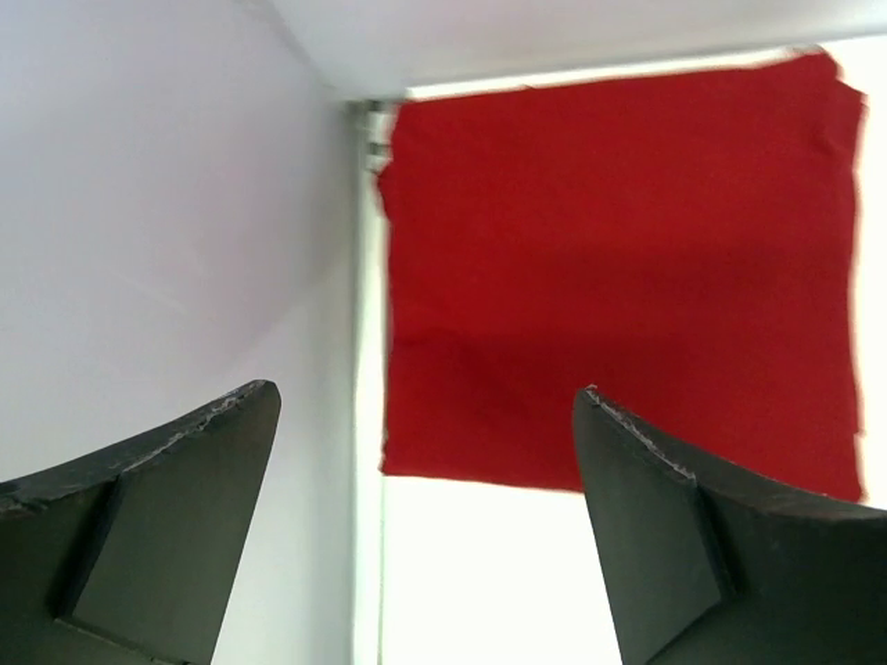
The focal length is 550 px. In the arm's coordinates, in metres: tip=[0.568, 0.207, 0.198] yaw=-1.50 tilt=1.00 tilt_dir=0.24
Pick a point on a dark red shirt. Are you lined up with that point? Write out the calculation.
Dark red shirt: at (624, 277)
Where the gripper would land if lowered vertically: (501, 395)
Gap right in the image ≈ 0.062 m
Gap up in the image ≈ 0.059 m
Image right, in the arm's axes = (cos(yaw), sin(yaw)) = (cos(-1.50), sin(-1.50)) = (0.071, -0.997)
Image up, in the arm's axes = (-sin(yaw), cos(yaw)) = (0.997, 0.071)
Move = gap right × image right + gap up × image up = 0.062 × (0.071, -0.997) + 0.059 × (0.997, 0.071) = (0.063, -0.058) m
New position = tip + move = (0.568, 0.207) + (0.063, -0.058) = (0.631, 0.149) m
Length of the move = √(0.063² + (-0.058)²) = 0.086 m
Lined up (within 0.02 m)? 0.086 ≥ 0.02, so no
